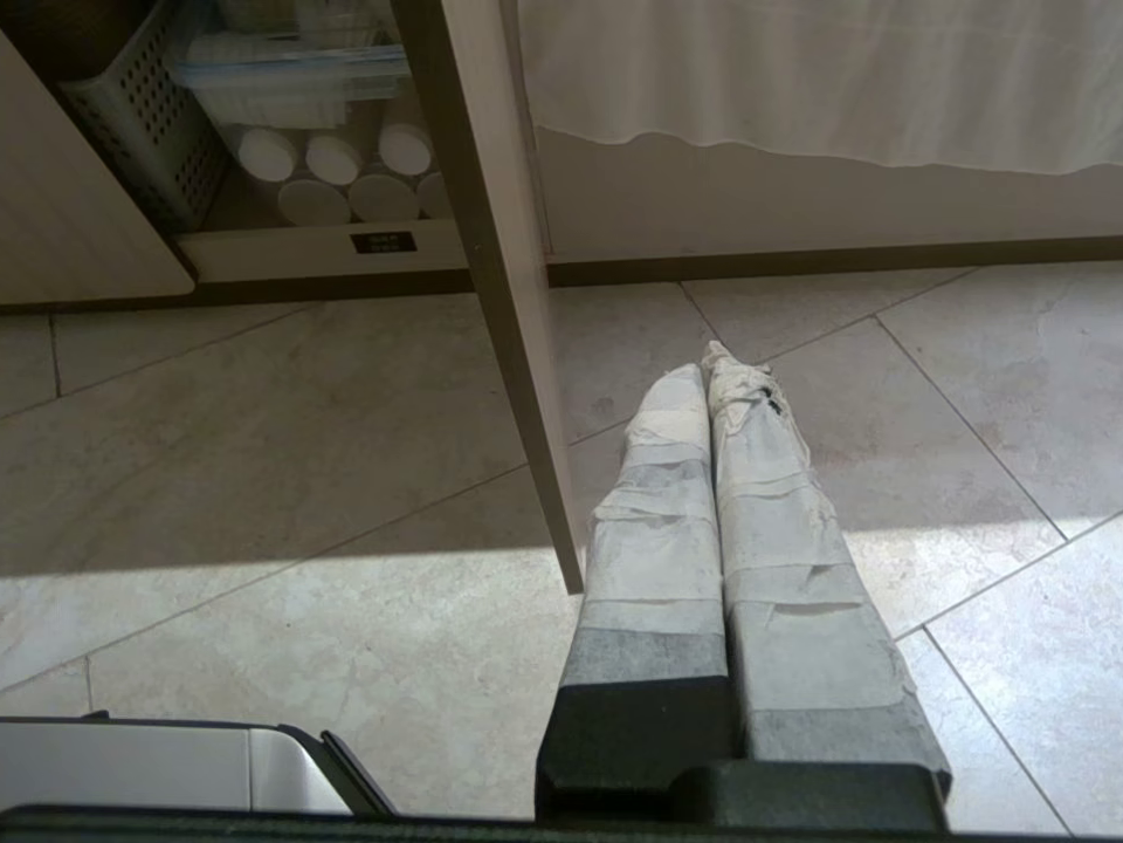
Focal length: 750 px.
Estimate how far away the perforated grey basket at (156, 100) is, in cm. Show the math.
Actual span ≈ 18.4 cm
Opposite edges: (121, 50), (217, 186)
Apparent span = √((217 - 121)² + (186 - 50)²) = 166 px
Depth = focal length × actual span / apparent span = 750 × 18.4 / 166 = 83.1 cm
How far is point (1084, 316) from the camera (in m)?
0.932
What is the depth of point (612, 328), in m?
0.928
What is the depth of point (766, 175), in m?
0.823
